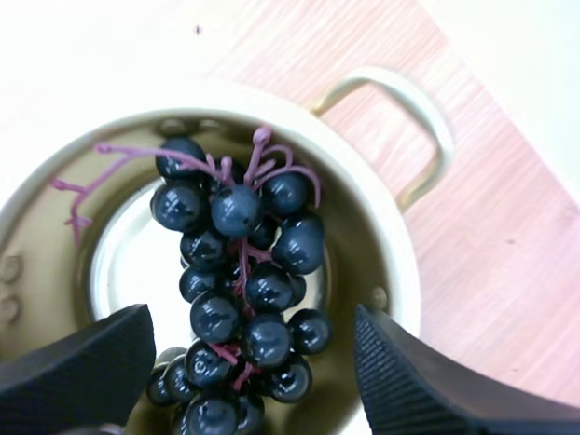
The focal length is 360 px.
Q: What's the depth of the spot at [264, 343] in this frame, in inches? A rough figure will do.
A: 5 in
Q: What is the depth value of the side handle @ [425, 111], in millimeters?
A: 220 mm
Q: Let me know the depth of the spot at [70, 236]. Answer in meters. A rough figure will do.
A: 0.16 m
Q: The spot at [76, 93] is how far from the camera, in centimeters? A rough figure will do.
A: 19 cm
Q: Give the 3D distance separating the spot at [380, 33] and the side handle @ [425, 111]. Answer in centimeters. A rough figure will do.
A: 5 cm
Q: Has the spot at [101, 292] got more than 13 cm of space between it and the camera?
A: yes
